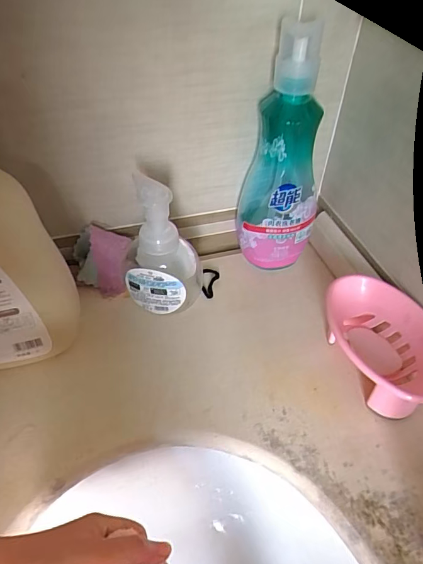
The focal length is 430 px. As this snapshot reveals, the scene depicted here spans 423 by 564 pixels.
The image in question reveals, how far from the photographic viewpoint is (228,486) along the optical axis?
45.7cm

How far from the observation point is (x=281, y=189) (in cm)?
49.1

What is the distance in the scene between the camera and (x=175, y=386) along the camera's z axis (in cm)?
45.4

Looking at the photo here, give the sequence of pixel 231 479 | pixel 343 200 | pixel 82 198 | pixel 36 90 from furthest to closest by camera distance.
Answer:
pixel 343 200 → pixel 82 198 → pixel 231 479 → pixel 36 90

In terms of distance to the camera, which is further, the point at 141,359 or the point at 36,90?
the point at 141,359

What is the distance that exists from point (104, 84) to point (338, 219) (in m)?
0.344

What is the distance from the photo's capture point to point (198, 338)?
499 millimetres

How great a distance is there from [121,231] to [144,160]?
4.11 inches

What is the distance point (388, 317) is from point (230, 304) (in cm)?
18.4

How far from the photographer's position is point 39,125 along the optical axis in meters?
0.432

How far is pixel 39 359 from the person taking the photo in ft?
1.531

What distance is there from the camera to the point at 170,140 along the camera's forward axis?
19.09 inches

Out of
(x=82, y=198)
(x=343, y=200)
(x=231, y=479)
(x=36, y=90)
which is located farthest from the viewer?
(x=343, y=200)

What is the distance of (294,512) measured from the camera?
45.0 cm

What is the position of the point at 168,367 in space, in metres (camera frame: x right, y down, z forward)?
(-0.047, 0.094, 0.468)

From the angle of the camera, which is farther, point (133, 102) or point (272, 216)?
point (272, 216)

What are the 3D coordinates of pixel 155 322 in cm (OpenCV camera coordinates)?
(-6.7, 4.9, 51.4)

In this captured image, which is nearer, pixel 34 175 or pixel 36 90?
pixel 36 90

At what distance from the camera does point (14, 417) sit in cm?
42.6

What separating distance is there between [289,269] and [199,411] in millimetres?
247

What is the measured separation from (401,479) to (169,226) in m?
0.331

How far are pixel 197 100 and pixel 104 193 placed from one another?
0.504 ft

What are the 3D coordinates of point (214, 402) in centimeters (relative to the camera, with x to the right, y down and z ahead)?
(0.4, 12.5, 44.3)
